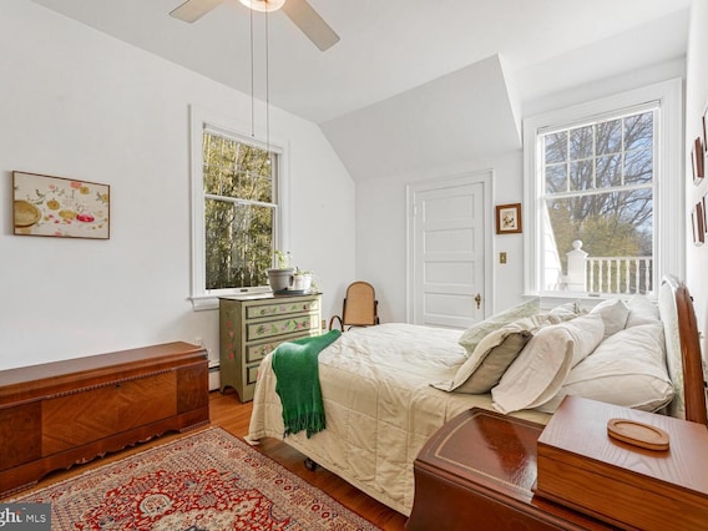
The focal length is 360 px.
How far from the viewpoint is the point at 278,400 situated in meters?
2.15

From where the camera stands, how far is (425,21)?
2.64 meters

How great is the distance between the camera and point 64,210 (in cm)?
265

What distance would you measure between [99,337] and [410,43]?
10.9 feet

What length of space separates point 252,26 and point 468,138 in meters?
2.36

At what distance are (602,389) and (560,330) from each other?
23cm

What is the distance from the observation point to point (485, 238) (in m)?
4.03

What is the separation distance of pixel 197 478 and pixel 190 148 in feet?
8.70

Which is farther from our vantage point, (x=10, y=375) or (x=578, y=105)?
(x=578, y=105)

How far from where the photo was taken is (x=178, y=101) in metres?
3.27

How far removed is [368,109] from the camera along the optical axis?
414 centimetres

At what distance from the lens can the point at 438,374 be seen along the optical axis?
1.79 metres

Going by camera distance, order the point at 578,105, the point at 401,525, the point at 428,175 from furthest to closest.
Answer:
the point at 428,175 > the point at 578,105 > the point at 401,525

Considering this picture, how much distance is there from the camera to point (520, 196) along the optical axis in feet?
12.4

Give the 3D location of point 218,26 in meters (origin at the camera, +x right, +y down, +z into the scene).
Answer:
(-1.01, -1.79, 2.75)

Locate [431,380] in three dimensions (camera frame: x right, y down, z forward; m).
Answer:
(0.37, 0.54, 1.70)

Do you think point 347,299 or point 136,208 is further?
point 347,299

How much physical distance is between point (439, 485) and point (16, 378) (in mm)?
2379

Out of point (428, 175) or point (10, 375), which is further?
point (428, 175)

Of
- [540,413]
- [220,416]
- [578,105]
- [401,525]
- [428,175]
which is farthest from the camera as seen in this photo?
[428,175]

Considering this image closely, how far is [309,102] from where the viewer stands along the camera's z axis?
13.1 ft

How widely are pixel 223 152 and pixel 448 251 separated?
2.70 metres

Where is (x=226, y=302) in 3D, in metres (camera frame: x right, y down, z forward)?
(-1.16, 0.33, 3.34)
